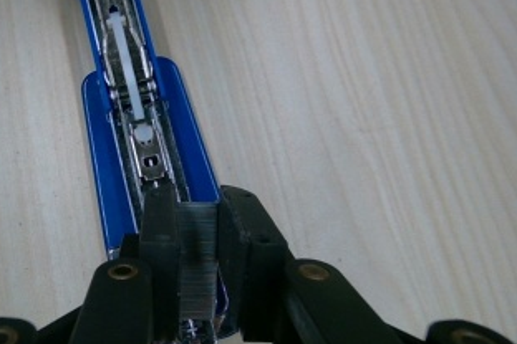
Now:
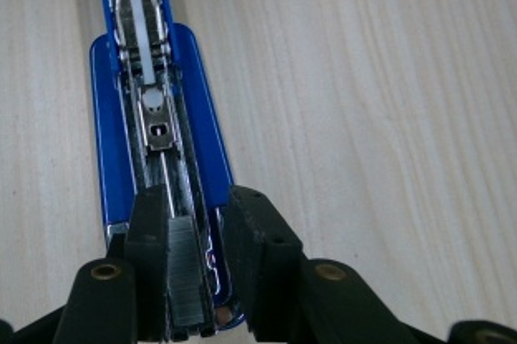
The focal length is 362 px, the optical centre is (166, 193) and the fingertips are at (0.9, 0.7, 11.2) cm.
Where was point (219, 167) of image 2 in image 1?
[208, 187]
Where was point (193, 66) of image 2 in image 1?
[177, 96]
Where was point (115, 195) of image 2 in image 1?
[114, 221]
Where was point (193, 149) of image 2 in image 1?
[183, 175]
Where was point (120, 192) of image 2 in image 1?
[119, 218]
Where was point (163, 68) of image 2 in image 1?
[150, 103]
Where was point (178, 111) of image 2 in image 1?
[167, 141]
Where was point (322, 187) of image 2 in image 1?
[304, 199]
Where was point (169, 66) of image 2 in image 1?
[156, 101]
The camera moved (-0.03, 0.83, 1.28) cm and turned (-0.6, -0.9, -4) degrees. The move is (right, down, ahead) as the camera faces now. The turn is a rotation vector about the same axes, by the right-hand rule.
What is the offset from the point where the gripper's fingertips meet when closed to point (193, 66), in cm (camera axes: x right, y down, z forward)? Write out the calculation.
Same point in image 1: (177, 96)
Lens distortion: small
Corrected for the turn = (177, 96) rotated by (0.6, 0.9, 4) degrees = (190, 93)
Parallax in y = 93 - 66 = 27 px
Pixels from centre = 93 - 193 = -100 px
Depth = (focal length * move down - pixels from centre * move ahead) / parallax = (362 * 0.83 - (-100) * 1.28) / 27 = (300.46 - (-128)) / 27 = 428.46 / 27 = 15.9 cm
Right of the camera = (x - centre x) * depth / focal length = (193 - 166) * 15.9 / 362 = 1.2 cm
Down from the camera = (y - centre y) * depth / focal length = (66 - 193) * 15.9 / 362 = -5.6 cm
From the fingertips = (right, down, depth) - fingertips = (1.2, -5.6, 15.9) - (0.9, 0.7, 11.2) = (0.3, -6.3, 4.7) cm
Is that point where the fingertips would close? no
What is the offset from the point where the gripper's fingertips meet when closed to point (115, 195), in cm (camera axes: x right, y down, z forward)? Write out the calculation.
Same point in image 1: (114, 221)
Lens distortion: small
Corrected for the turn = (114, 221) rotated by (0.6, 0.9, 4) degrees = (118, 214)
Parallax in y = 214 - 195 = 19 px
Pixels from centre = 214 - 193 = 21 px
Depth = (focal length * move down - pixels from centre * move ahead) / parallax = (362 * 0.83 - 21 * 1.28) / 19 = (300.46 - 26.88) / 19 = 273.58 / 19 = 14.4 cm
Right of the camera = (x - centre x) * depth / focal length = (115 - 166) * 14.4 / 362 = -2.0 cm
Down from the camera = (y - centre y) * depth / focal length = (195 - 193) * 14.4 / 362 = 0.1 cm
From the fingertips = (right, down, depth) - fingertips = (-2.0, 0.1, 14.4) - (0.9, 0.7, 11.2) = (-2.9, -0.6, 3.2) cm
Is that point where the fingertips would close? no
